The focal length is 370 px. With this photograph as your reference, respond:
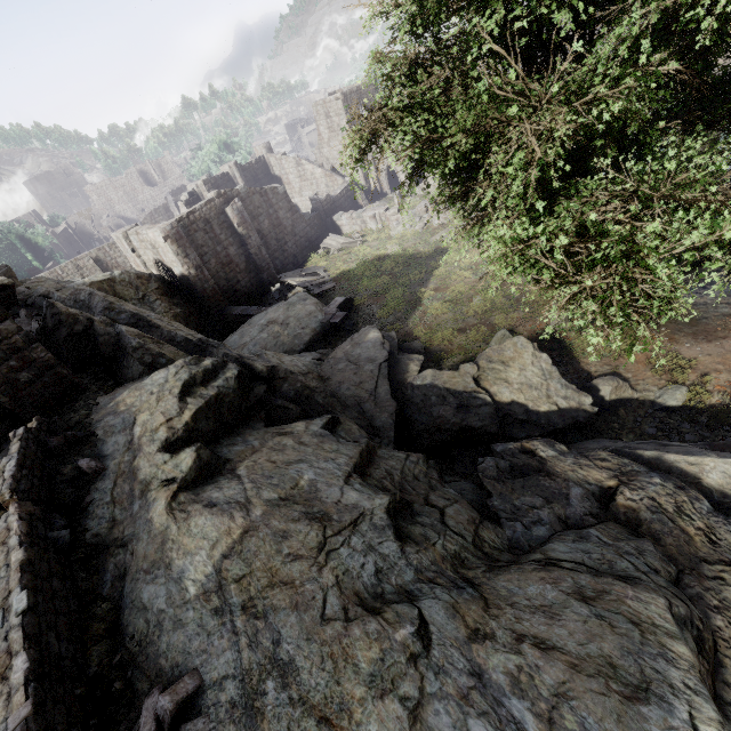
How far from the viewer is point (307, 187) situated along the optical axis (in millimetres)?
37906

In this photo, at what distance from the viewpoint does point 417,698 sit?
309 centimetres

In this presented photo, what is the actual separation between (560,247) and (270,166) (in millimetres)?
39934

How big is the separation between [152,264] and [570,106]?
26.3 metres

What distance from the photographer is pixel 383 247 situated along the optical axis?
27.0 m

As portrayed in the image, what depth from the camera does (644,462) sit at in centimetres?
650

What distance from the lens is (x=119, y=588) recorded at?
4.85 m

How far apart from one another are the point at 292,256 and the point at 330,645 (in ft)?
98.2

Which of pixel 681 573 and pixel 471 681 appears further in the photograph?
pixel 681 573

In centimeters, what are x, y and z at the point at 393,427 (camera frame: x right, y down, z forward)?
(80, 179, 1050)

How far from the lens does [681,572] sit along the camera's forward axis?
14.3 feet

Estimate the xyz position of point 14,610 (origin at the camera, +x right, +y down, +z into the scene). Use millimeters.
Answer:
(-3673, 2562, 3822)

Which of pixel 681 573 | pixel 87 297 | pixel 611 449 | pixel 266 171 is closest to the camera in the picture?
pixel 681 573

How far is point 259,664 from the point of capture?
3561 mm

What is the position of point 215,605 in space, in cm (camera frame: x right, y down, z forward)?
(-170, 272, 413)

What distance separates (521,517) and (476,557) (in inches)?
48.7

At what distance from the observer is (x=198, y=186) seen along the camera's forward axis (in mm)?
32281

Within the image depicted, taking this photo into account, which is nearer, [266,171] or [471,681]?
[471,681]

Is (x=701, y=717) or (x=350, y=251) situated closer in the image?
(x=701, y=717)

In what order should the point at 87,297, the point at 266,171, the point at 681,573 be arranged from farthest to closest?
the point at 266,171
the point at 87,297
the point at 681,573

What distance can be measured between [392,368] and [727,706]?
36.9 ft

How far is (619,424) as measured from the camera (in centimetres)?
1012

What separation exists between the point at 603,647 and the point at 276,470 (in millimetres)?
4508
